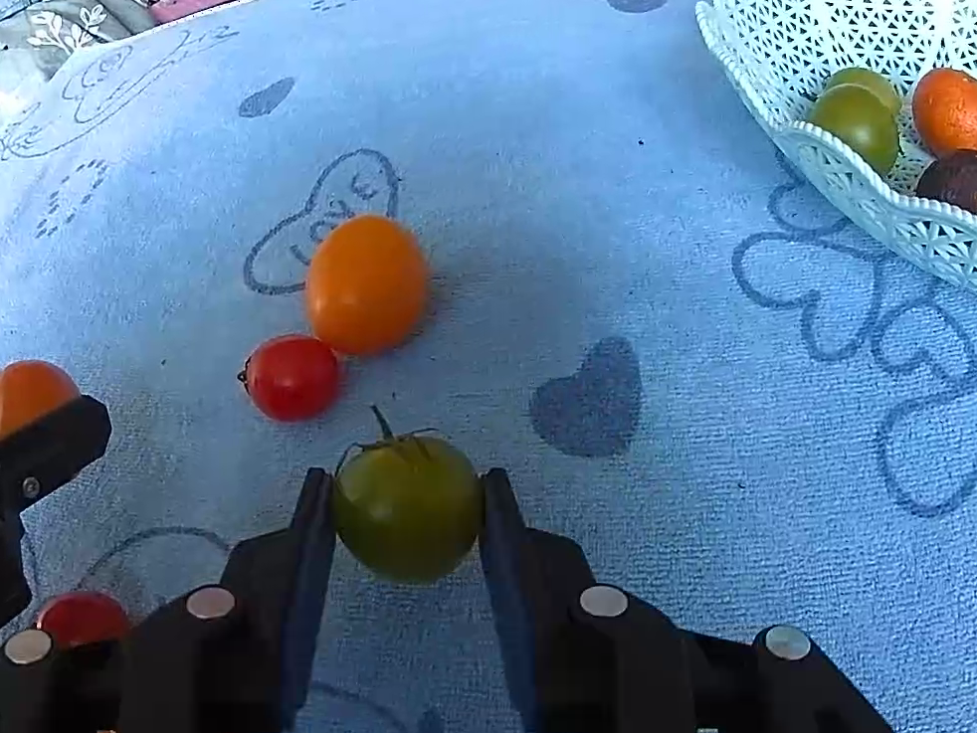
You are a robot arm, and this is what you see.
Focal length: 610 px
(1) When the orange tomato near (366, 283) is moved over to the green tomato near (409, 522), does it end up farther from the camera or closer to it?
A: farther
B: closer
Solution: B
(2) Holding the camera still, in which sideways direction must the red tomato near (292, 378) be moved to be centred in the image?
A: right
B: left
Solution: A
(3) Against the green tomato near (409, 522), is the red tomato near (292, 378) nearer to or farther from the camera? Pick closer or farther.
A: farther
B: closer
Solution: A
(4) To reach the orange tomato near (366, 283), which vertical direction in the picture must the green tomato near (409, 522) travel?
A: down
B: up
Solution: B
(5) With respect to the picture, does the red tomato near (292, 378) head down or up to reach the green tomato near (409, 522)?
A: down
B: up
Solution: A
(6) is the red tomato near (292, 378) narrow enough for a gripper opening of 5 cm?
A: Yes
B: No
Solution: A
